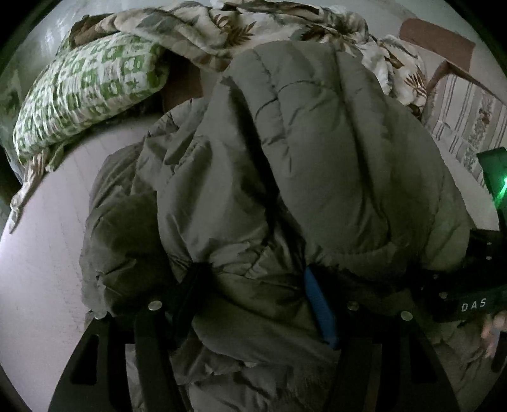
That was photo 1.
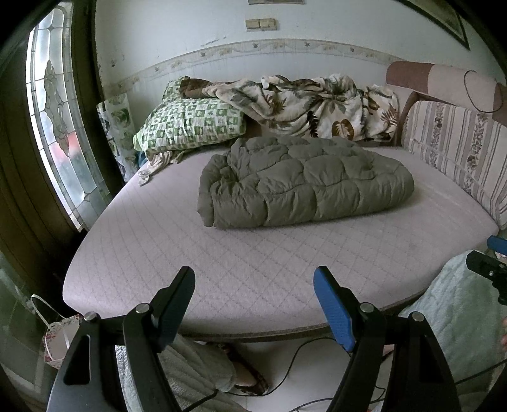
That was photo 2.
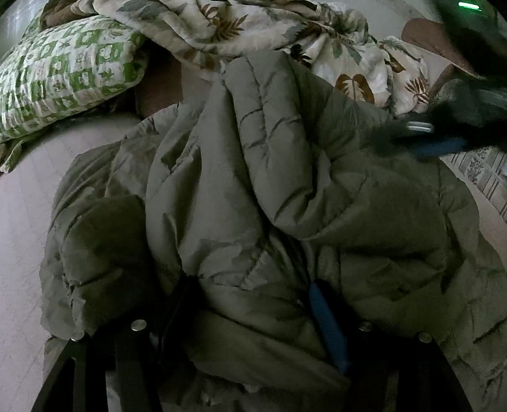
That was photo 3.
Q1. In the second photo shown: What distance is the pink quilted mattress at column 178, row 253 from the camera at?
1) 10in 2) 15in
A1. 2) 15in

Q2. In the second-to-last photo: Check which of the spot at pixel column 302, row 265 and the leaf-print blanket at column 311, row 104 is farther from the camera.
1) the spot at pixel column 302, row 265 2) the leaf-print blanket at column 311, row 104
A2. 2) the leaf-print blanket at column 311, row 104

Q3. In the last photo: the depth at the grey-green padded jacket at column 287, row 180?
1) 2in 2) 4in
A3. 2) 4in

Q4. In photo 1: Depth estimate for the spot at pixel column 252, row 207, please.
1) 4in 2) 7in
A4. 1) 4in

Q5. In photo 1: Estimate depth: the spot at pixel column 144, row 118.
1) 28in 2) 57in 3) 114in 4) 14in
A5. 4) 14in

